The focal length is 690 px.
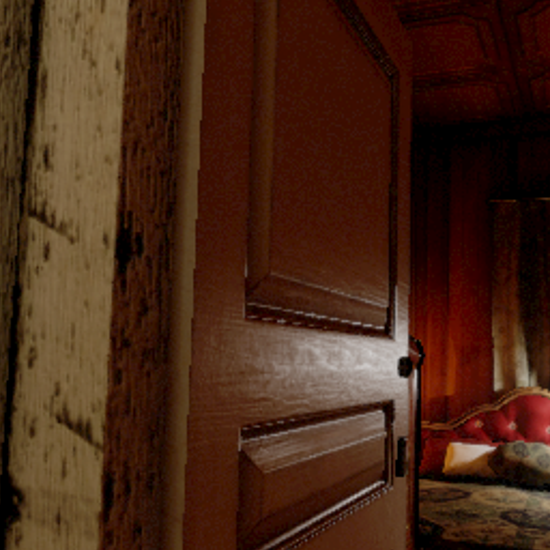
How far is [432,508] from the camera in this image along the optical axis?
10.8 feet

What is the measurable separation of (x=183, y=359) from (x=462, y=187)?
4.33 m

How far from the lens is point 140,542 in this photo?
0.79 m

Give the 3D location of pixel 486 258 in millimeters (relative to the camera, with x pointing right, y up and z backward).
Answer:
(1481, 105, -4727)

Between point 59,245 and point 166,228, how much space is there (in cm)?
13

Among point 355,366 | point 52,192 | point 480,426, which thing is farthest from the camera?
point 480,426

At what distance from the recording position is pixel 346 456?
136cm

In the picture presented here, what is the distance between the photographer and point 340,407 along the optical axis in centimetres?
133

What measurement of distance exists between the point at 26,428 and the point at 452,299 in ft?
14.1

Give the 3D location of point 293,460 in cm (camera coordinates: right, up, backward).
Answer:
(3, -31, -112)

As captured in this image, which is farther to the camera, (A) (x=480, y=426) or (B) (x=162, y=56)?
(A) (x=480, y=426)

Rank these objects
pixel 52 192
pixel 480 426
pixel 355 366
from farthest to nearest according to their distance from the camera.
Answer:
pixel 480 426, pixel 355 366, pixel 52 192

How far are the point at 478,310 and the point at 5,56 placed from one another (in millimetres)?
4281

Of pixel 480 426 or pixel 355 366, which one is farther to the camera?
pixel 480 426

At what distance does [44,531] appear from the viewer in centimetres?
76

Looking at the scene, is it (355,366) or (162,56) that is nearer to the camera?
(162,56)

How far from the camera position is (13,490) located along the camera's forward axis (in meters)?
0.78

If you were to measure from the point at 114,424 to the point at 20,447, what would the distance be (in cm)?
12

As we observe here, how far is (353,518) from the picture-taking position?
1392mm

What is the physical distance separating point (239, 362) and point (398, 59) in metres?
1.14

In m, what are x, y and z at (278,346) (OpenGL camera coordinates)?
(0.01, -0.11, -1.07)

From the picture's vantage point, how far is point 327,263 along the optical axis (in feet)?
4.20

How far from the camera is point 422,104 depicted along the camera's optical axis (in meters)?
4.55
